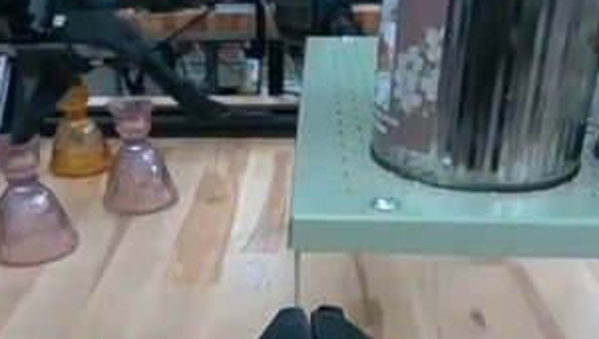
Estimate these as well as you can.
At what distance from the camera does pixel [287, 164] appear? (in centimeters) It's roughly 67.6 cm from the lens.
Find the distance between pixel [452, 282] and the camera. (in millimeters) The camera is 457 mm from pixel [452, 282].
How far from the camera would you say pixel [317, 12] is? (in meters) It's roughly 0.704 m from the lens.
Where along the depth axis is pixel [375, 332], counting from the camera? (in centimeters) I'd estimate 40.1 cm.
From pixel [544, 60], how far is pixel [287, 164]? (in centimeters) 48.0 cm
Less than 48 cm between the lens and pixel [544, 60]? yes
